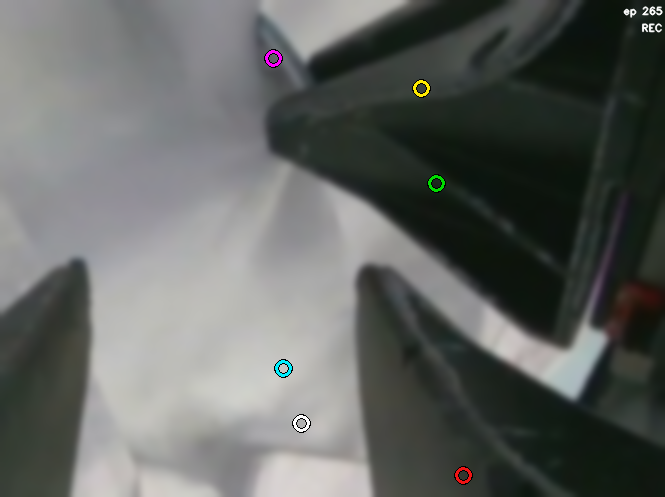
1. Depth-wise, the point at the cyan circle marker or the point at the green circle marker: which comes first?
The point at the green circle marker
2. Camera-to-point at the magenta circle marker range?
23.1 cm
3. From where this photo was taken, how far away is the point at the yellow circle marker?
17.5 cm
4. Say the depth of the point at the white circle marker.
23.1 cm
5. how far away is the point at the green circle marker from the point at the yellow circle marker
2.7 cm
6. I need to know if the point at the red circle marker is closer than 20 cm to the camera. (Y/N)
Y
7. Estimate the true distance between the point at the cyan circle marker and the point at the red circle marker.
14.5 cm
